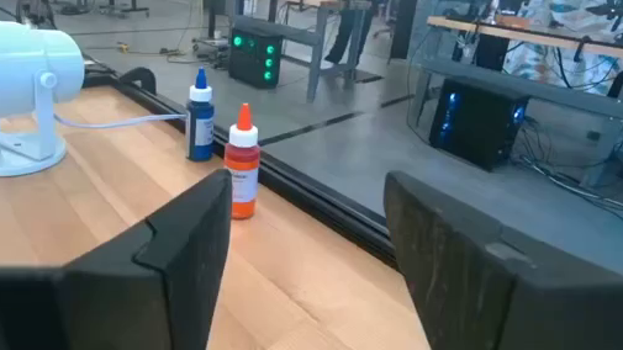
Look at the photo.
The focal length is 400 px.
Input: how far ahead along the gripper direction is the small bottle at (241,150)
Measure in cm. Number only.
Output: 26.9
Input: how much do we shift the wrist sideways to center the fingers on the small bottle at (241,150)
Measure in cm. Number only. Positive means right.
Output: -3.6
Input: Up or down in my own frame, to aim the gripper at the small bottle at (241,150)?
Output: down
